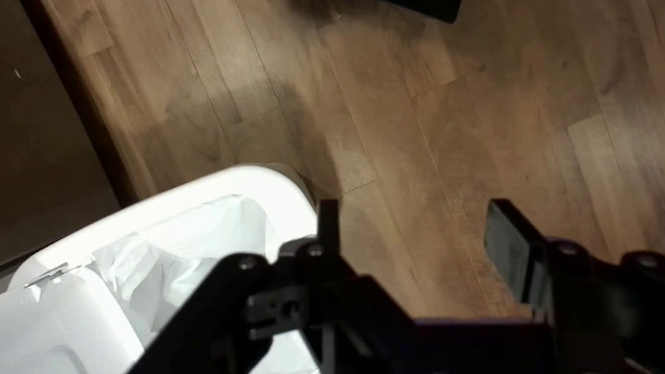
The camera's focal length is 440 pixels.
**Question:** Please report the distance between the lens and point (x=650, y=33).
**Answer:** 113.6cm

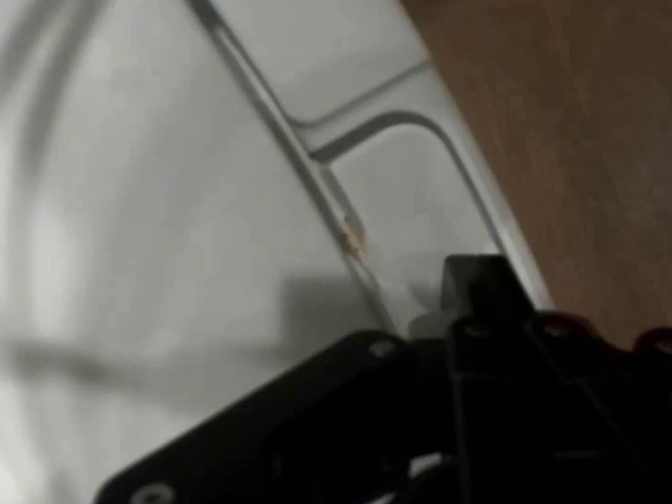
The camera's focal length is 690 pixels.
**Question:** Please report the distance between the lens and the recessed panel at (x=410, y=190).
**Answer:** 18.3cm

